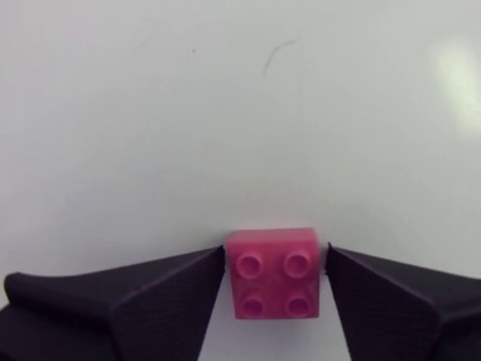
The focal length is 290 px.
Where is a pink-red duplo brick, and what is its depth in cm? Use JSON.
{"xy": [275, 273], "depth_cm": 9.2}
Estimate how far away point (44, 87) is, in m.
0.118
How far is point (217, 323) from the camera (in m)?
0.119
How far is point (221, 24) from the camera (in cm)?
11.2
